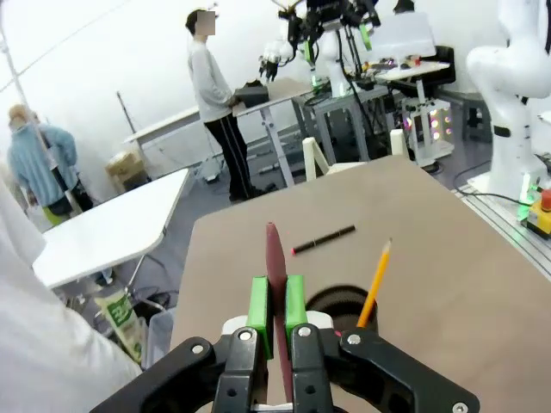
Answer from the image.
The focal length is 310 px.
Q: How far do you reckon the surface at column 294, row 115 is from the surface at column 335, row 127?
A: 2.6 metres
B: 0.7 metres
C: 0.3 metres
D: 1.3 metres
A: D
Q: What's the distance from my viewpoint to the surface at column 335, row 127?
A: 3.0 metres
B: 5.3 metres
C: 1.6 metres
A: A
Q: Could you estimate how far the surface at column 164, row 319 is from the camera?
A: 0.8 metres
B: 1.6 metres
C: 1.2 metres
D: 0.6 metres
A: B
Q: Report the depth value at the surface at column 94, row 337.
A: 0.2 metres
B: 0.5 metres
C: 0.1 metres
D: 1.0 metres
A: B
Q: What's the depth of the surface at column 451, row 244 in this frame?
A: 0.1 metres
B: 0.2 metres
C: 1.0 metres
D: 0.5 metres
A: D
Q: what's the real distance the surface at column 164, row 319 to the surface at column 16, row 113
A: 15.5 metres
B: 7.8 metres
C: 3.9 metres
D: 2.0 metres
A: D
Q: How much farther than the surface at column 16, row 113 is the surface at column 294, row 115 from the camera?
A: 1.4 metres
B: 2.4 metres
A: B
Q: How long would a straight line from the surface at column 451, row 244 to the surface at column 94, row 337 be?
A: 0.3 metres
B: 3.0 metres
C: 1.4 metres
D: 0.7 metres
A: D
